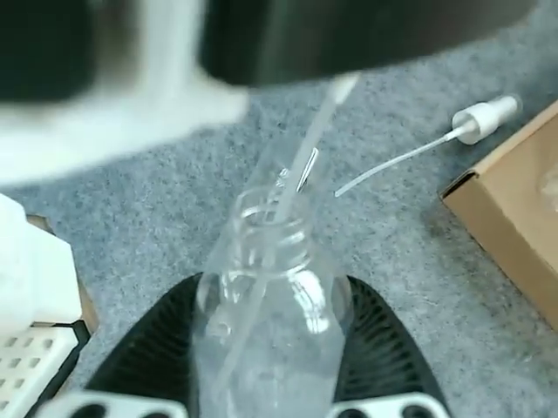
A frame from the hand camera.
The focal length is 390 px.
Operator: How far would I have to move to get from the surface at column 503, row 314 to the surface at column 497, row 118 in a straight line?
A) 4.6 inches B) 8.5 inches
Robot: A
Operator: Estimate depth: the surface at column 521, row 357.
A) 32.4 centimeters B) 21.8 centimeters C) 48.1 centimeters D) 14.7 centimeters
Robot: B
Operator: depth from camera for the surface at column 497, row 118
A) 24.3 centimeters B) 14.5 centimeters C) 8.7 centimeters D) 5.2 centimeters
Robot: A
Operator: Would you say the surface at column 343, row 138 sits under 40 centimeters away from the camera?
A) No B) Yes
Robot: B
